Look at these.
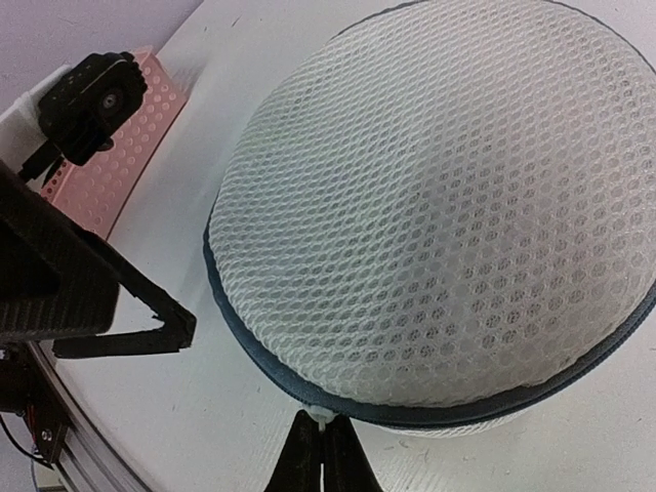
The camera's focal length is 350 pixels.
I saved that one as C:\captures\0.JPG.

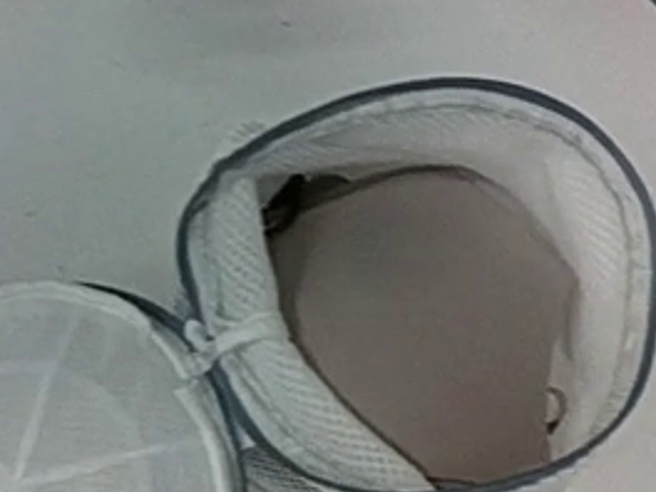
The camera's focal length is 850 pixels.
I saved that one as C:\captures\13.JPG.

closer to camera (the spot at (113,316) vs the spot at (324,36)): the spot at (113,316)
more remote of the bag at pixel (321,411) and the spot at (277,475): the spot at (277,475)
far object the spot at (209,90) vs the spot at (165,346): the spot at (209,90)
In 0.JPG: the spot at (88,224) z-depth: 32 cm
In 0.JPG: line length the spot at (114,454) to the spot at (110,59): 31 cm
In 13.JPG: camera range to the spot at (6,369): 29 cm
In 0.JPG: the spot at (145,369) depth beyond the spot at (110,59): 14 cm
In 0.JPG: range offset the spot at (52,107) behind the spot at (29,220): 4 cm
